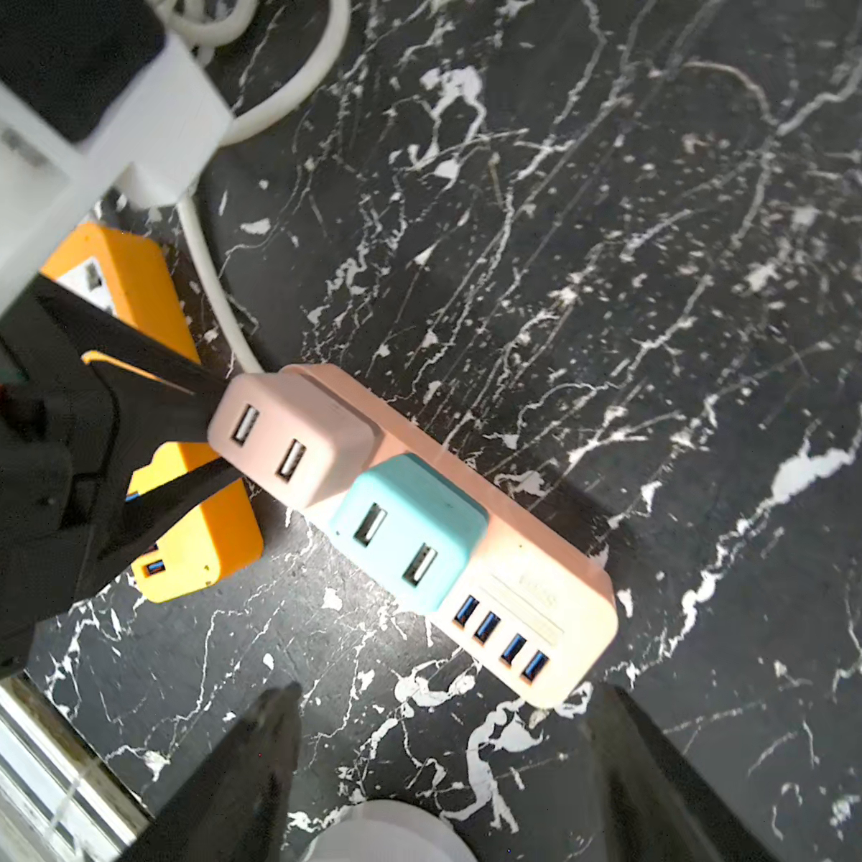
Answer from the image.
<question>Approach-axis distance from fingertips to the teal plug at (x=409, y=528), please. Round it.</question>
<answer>6 cm</answer>
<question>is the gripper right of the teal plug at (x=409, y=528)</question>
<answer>yes</answer>
